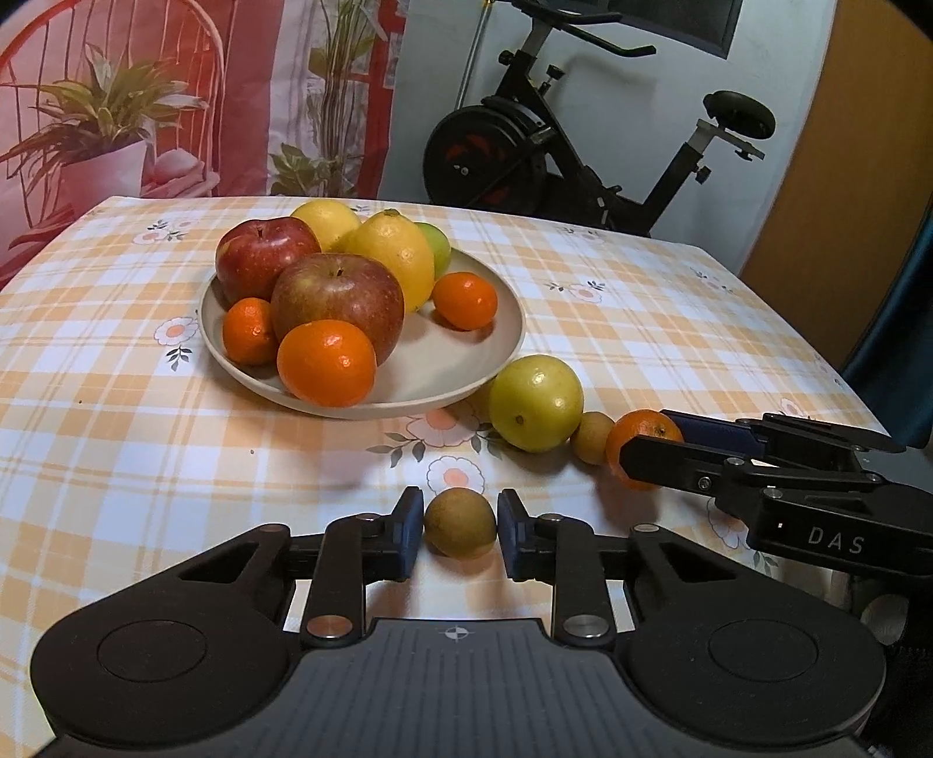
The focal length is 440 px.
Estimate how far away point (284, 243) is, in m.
0.21
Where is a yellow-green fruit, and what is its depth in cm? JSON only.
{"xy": [535, 403], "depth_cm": 19.3}
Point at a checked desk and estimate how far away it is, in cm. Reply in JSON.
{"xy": [117, 444], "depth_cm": 16.7}
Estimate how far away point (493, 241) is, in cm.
41.4
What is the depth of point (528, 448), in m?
0.21
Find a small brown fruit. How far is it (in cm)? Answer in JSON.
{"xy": [459, 523], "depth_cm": 15.3}
